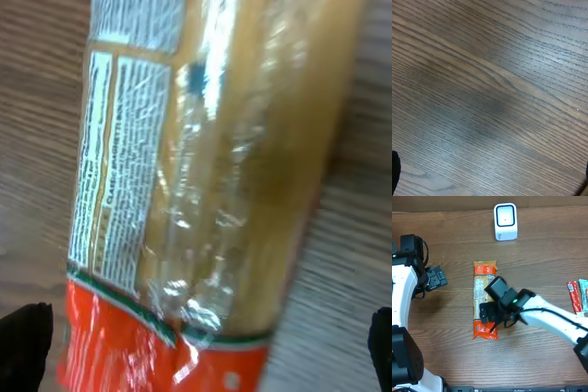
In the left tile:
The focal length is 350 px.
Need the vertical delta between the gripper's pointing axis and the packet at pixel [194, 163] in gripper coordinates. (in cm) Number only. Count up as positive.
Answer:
3.7
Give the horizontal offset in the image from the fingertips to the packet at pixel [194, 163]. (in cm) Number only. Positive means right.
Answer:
-0.5
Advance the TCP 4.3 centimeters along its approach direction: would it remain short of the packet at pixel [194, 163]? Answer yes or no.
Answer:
no
